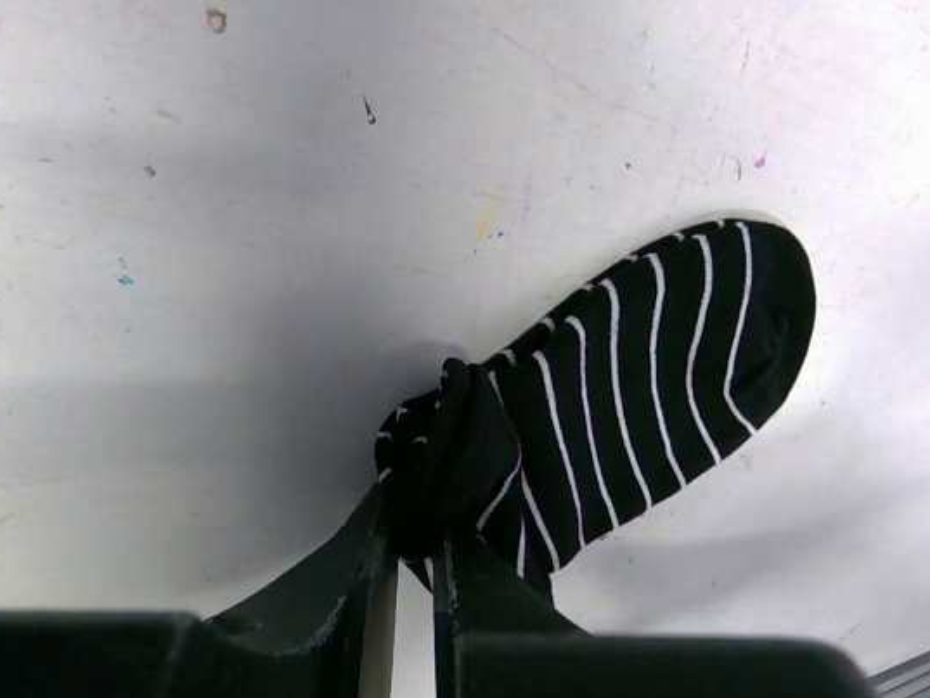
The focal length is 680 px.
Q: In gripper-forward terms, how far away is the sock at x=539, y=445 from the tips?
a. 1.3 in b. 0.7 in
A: b
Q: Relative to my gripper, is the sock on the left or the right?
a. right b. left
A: a
